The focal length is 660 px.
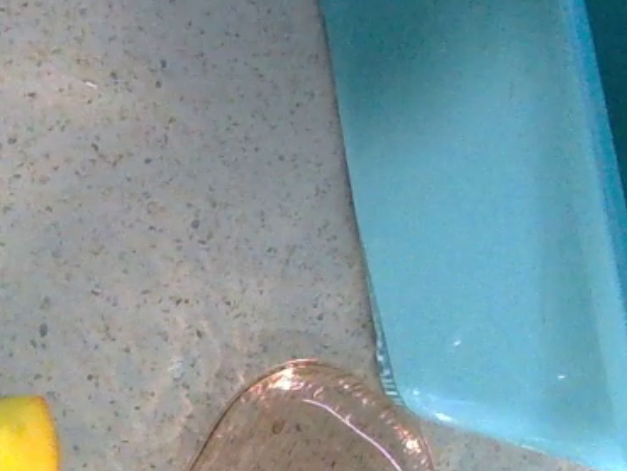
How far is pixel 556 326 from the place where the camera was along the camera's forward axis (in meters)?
0.25

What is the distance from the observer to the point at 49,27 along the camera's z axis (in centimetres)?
30.9

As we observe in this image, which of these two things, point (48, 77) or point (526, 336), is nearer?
point (526, 336)

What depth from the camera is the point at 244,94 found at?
35.7 centimetres

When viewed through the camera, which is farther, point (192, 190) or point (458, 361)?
point (192, 190)

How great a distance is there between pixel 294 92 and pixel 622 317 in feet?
0.73

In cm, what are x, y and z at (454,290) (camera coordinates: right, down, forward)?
(6.6, 2.5, 30.6)

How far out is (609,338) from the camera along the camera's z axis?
22.2cm

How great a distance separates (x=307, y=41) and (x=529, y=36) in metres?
0.17

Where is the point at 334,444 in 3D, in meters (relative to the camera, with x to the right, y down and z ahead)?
(0.012, 0.111, 0.358)

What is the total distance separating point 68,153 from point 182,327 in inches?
3.86

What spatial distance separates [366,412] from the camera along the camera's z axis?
36.8 centimetres

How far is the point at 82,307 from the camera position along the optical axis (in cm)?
30.3

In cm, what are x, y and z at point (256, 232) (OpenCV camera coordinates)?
(-3.0, -0.2, 35.1)

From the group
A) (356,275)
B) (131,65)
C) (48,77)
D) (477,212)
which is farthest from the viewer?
(356,275)

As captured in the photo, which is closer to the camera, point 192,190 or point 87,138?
point 87,138

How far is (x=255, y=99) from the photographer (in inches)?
14.16

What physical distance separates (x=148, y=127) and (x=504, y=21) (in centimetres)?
17.7

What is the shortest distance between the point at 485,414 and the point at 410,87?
15.7 centimetres

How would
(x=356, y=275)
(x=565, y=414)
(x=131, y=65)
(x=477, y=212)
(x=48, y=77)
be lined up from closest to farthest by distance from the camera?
(x=565, y=414) → (x=477, y=212) → (x=48, y=77) → (x=131, y=65) → (x=356, y=275)

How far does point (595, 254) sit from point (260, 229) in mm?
179

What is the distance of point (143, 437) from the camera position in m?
0.31

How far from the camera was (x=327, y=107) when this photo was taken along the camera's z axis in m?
0.38
